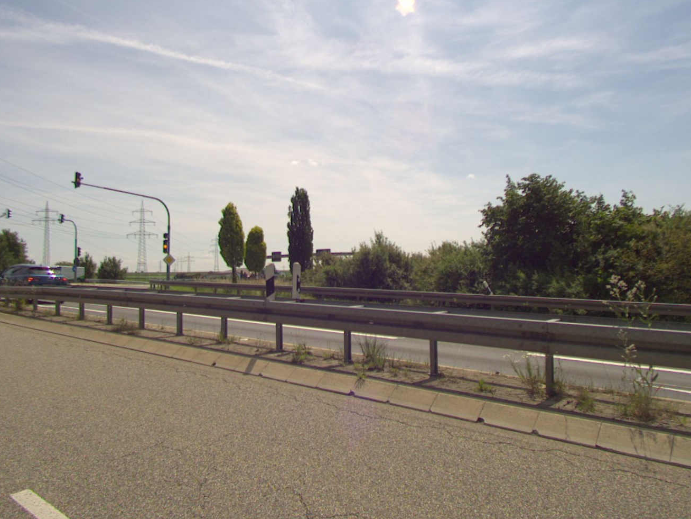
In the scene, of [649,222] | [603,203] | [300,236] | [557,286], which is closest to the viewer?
[557,286]

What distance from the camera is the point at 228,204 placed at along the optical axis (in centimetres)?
3577

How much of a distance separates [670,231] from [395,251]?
16.9m

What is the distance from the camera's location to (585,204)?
21.3m

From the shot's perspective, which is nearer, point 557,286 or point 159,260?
point 557,286

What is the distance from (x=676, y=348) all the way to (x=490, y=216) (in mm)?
18092

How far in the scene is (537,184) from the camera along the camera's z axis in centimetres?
2139

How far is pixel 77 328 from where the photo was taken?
411 inches

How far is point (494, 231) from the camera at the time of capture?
2272 centimetres

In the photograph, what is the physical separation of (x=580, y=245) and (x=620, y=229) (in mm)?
1942

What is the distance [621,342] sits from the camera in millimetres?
4818

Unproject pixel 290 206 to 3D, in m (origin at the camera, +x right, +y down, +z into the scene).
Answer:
(-6.17, -5.89, 59.21)

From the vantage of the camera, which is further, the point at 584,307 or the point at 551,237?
the point at 551,237

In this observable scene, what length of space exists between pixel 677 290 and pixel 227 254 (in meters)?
25.6

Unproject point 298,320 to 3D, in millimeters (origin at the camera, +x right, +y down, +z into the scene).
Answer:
(-647, 818, 7219)

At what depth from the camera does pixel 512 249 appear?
2193 centimetres

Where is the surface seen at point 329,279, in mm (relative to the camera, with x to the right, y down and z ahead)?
(-946, 1162, 31685)

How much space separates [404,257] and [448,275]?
1077cm

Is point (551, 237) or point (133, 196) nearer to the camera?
point (551, 237)

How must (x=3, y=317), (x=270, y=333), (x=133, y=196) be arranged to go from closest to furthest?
(x=270, y=333)
(x=3, y=317)
(x=133, y=196)

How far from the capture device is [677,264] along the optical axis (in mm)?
16813

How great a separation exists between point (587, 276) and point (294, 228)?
1664 inches

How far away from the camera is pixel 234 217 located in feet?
117
